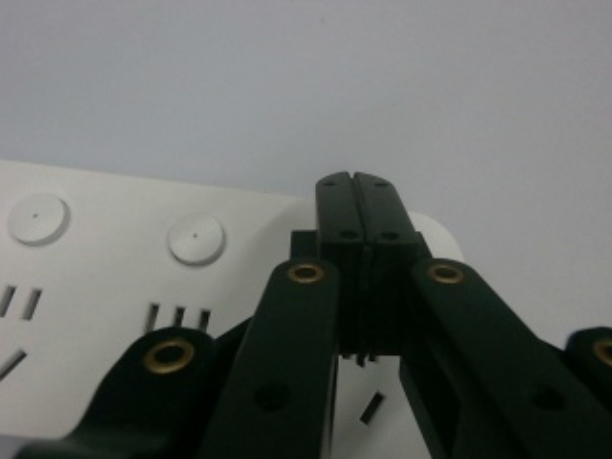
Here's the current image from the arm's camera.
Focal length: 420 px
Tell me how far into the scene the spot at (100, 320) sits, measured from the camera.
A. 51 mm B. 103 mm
B

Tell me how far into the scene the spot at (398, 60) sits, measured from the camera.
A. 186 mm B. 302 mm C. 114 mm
A

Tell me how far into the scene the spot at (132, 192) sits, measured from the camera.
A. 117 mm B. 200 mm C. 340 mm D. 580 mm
A

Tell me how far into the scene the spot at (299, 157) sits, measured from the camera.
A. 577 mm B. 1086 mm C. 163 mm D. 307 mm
C

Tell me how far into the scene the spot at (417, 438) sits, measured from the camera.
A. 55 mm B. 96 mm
B

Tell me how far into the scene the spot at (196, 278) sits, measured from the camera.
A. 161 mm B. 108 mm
B

